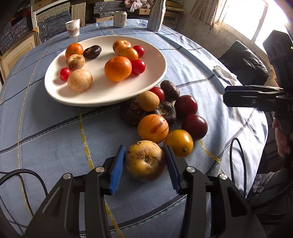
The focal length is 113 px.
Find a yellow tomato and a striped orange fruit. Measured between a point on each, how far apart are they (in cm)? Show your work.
Yellow tomato: pixel (179, 143), depth ≈ 12.3 cm
Striped orange fruit: pixel (153, 128), depth ≈ 12.8 cm
Gap in the image plane ≈ 3.4 cm
Depth gap = 12.8 - 12.3 = 0.5 cm
Straight-line distance = sqrt(gap in the image plane^2 + depth gap^2) = sqrt(3.4^2 + 0.5^2) = 3.4 cm
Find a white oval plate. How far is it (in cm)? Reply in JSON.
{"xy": [102, 95], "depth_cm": 17.2}
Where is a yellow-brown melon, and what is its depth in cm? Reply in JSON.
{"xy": [145, 160], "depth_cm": 10.6}
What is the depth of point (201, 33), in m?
1.07
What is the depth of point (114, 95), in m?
0.17
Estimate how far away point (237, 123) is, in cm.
19.9
